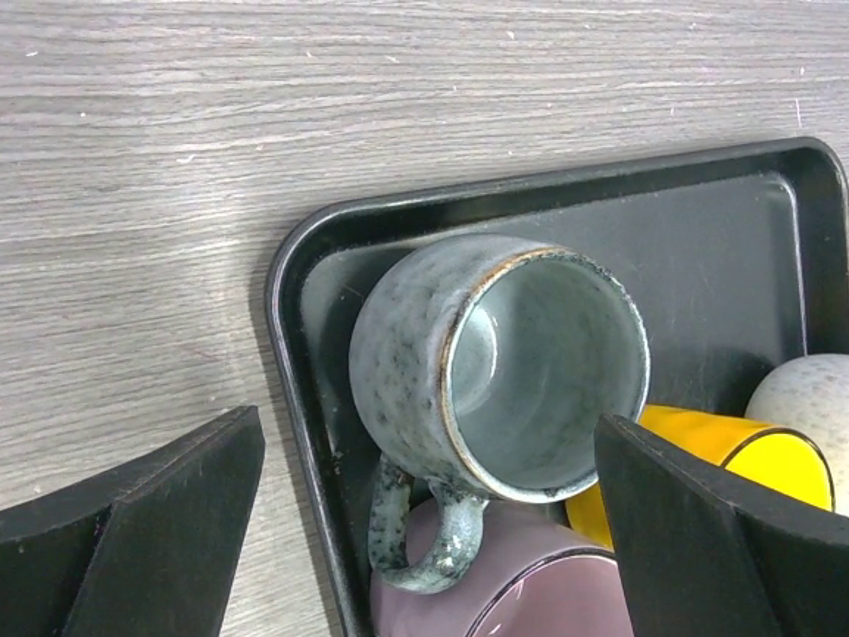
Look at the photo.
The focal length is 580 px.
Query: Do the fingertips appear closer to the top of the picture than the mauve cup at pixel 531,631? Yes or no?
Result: Yes
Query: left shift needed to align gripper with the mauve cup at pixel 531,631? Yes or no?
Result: No
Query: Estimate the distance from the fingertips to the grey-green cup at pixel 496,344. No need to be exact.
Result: 11 cm
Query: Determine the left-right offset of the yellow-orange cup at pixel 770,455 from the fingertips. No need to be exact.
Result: Right: 14 cm
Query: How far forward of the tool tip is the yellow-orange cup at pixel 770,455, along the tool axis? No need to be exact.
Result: 3 cm
